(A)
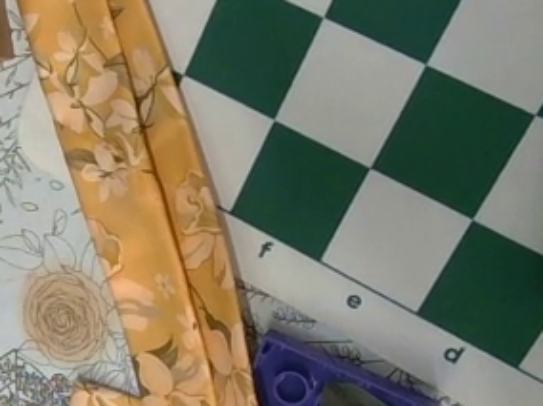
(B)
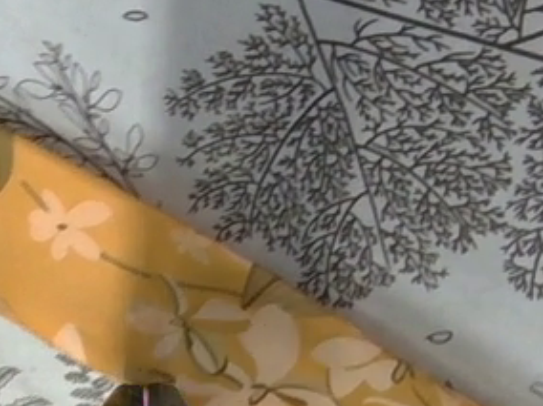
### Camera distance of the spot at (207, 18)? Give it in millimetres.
about 129 mm

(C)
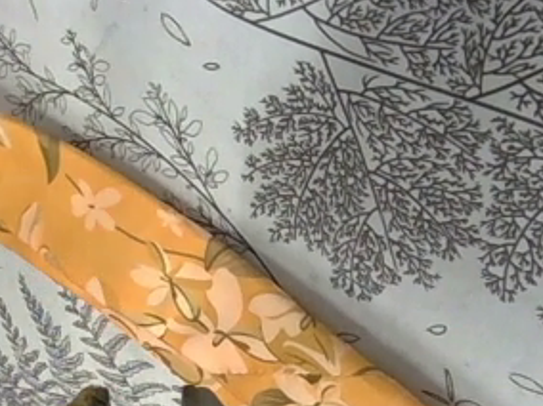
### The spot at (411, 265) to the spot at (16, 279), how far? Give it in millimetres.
about 132 mm

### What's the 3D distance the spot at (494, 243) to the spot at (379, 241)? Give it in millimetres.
about 23 mm

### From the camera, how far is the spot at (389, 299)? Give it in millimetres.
about 173 mm

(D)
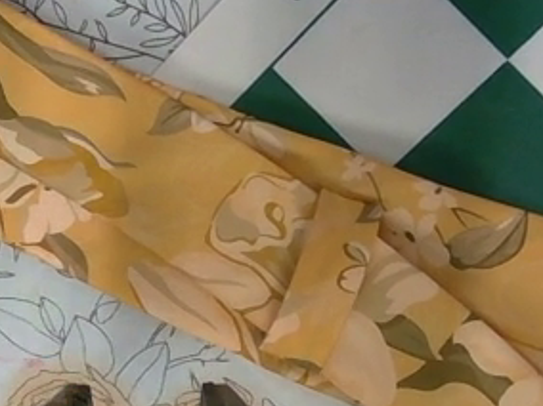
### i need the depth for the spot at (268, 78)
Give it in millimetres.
about 204 mm

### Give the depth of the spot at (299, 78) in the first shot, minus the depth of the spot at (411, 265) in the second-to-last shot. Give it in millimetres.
127 mm

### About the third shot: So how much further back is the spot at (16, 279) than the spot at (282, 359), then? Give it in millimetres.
about 62 mm

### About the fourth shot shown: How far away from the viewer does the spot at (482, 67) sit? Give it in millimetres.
about 200 mm

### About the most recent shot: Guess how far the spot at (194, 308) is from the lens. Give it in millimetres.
about 204 mm

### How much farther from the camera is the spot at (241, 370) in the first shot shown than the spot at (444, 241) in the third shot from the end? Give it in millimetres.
163 mm

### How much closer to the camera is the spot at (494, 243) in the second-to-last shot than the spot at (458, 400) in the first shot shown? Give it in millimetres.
135 mm

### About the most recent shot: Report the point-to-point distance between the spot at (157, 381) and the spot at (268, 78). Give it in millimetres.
about 83 mm

